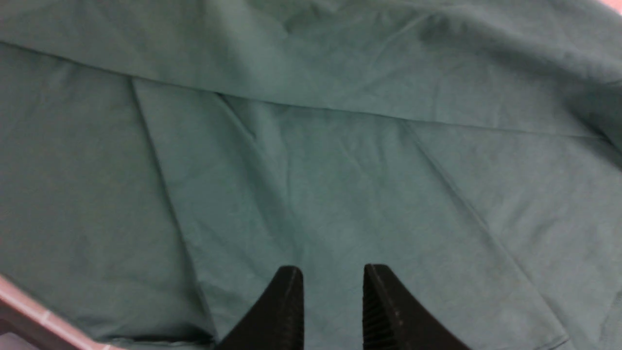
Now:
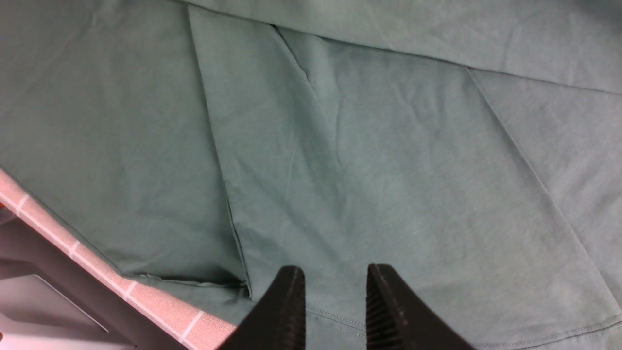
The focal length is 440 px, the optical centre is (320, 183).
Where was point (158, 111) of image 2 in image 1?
[117, 181]
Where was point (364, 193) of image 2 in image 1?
[318, 242]
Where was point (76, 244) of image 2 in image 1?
[46, 313]
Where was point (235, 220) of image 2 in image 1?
[199, 279]
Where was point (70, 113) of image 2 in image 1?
[32, 189]
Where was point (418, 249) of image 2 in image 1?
hidden
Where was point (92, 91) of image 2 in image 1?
[51, 166]
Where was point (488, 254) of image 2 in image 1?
[437, 290]
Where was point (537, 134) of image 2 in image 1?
[471, 174]
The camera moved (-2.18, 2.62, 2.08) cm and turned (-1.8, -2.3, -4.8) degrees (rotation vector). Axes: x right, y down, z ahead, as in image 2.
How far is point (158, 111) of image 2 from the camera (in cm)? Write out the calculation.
In image 1: (117, 181)
Lens distortion: small
Corrected for the turn = (117, 181) rotated by (1.8, 2.3, 4.8) degrees = (139, 151)
Disparity in y = 151 − 111 = 40 px
Pixels from centre = 151 − 183 = -32 px
Depth = (focal length × move down − pixels from centre × move ahead) / disparity = (440 × 2.62 − (-32) × 2.08) / 40 = (1152.8 − (-66.56)) / 40 = 1219.36 / 40 = 30.5 cm
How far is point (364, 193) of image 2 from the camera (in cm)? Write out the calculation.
In image 1: (318, 242)
Lens distortion: small
Corrected for the turn = (318, 242) rotated by (1.8, 2.3, 4.8) degrees = (331, 228)
Disparity in y = 228 − 193 = 35 px
Pixels from centre = 228 − 183 = 45 px
Depth = (focal length × move down − pixels from centre × move ahead) / disparity = (440 × 2.62 − 45 × 2.08) / 35 = (1152.8 − 93.6) / 35 = 1059.2 / 35 = 30.3 cm
